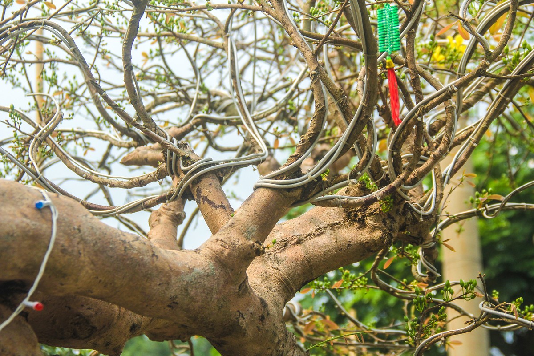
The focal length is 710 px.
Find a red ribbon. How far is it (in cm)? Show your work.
Location: (393, 96)
Opposite edges: (390, 68), (397, 125)
Span in the image = √((397 − 390)² + (125 − 68)²) = 57 px
Actual span ≈ 7.5 cm
Distance from the camera = focal length × actual span / span in the image = 710 × 7.5 / 57 = 93.4 cm
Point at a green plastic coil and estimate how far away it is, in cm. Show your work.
Location: (388, 29)
Opposite edges: (387, 3), (389, 53)
Span in the image = √((389 − 387)² + (53 − 3)²) = 50 px
Actual span ≈ 6.5 cm
Distance from the camera = focal length × actual span / span in the image = 710 × 6.5 / 50 = 92.3 cm
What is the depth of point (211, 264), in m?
0.878
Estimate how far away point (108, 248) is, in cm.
78.4
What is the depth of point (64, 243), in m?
0.748
